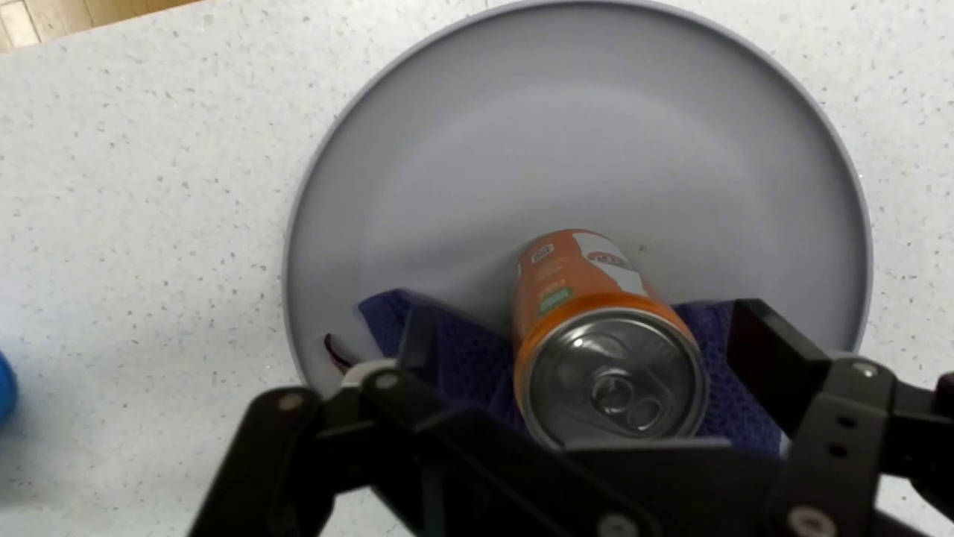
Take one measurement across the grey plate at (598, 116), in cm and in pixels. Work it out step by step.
Actual span ≈ 23.8 cm
Edges: (296, 208), (850, 162)
Apparent span = √((850 - 296)² + (208 - 162)²) = 556 px
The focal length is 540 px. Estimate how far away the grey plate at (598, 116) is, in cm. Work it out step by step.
Distance = focal length · actual span / apparent span = 540 · 23.8 / 556 = 23.1 cm
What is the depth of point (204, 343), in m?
0.278
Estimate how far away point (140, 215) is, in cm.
26.1
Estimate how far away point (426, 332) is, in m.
0.142
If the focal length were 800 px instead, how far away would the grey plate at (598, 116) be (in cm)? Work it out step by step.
Distance = focal length · actual span / apparent span = 800 · 23.8 / 556 = 34.2 cm
